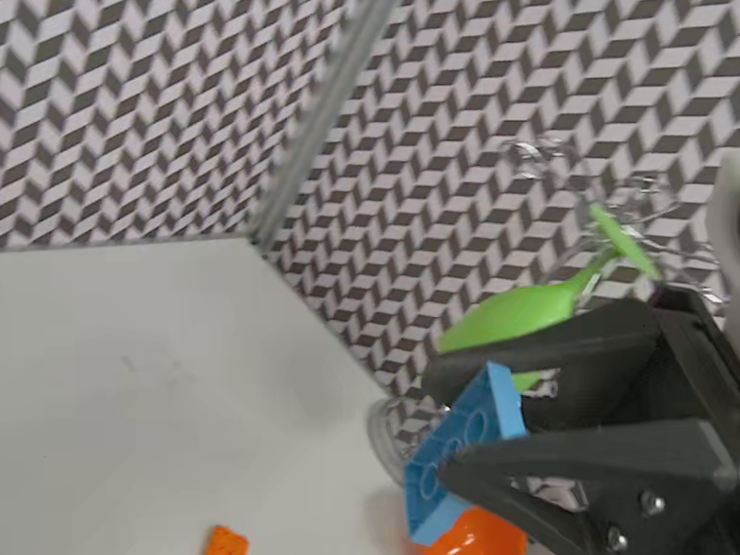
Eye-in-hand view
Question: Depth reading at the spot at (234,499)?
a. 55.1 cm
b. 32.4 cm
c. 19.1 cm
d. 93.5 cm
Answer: a

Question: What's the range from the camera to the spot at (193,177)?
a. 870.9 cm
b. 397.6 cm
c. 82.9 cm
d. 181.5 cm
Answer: c

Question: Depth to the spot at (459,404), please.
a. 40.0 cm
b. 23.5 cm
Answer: b

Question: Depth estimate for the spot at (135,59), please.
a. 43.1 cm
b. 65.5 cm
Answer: b

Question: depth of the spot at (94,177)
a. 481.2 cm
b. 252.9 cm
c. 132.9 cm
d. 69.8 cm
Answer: d

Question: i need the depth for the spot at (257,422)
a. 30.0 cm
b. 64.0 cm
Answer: b

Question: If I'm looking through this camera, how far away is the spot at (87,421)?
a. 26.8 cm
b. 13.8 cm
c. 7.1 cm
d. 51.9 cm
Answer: d

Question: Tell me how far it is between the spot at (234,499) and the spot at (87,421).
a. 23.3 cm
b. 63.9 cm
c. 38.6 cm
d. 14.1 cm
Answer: d

